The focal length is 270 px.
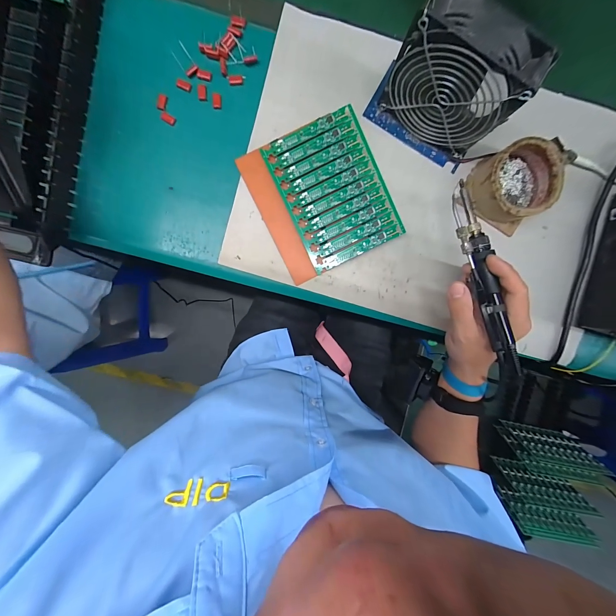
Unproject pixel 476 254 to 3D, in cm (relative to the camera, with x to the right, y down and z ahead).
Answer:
(17.9, -5.7, 28.5)

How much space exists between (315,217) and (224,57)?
0.704 ft

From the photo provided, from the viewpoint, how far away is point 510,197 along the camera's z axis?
0.340 m

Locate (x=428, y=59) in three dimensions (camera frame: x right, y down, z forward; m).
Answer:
(0.108, -0.223, 0.241)

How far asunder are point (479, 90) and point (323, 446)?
391 mm

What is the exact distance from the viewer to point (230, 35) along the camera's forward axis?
31.5cm

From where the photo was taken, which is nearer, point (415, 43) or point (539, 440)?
point (415, 43)

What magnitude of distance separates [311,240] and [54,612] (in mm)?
341

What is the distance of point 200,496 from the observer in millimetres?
215

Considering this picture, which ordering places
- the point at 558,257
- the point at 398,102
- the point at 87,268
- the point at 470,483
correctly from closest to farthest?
the point at 398,102 < the point at 470,483 < the point at 558,257 < the point at 87,268

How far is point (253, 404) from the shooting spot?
13.72 inches

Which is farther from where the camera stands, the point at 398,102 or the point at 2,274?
the point at 398,102

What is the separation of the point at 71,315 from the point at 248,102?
556 millimetres

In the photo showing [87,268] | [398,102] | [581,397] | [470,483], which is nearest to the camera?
[398,102]

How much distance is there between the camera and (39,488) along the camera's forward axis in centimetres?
18.2

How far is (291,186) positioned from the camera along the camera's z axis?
330 mm

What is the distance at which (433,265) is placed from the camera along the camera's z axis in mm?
355

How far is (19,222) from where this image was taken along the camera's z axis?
0.306 metres

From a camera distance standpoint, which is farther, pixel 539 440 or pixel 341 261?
pixel 539 440

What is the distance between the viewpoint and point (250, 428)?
30.5 cm

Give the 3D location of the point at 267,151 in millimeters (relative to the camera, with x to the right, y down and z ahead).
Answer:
(-49, -189, 323)

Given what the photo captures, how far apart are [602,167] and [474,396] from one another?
1.093 ft

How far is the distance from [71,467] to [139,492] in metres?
0.054
